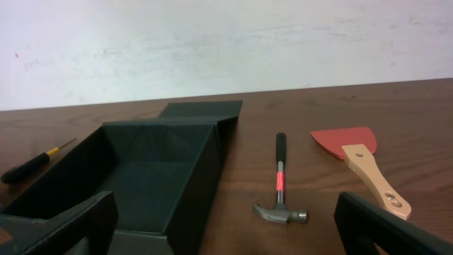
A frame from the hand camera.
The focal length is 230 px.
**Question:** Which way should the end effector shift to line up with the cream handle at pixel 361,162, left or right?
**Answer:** right

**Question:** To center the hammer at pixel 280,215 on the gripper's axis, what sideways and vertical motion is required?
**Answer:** 6.5 centimeters to the right / 13.5 centimeters down

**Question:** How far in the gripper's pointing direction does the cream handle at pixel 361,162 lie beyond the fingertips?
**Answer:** 19.6 centimeters

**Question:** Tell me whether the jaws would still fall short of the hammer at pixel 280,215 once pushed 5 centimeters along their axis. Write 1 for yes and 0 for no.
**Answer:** 1

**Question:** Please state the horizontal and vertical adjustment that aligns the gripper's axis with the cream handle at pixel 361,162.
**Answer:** 18.8 centimeters to the right / 10.5 centimeters down

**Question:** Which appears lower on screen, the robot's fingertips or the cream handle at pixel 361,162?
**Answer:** the robot's fingertips

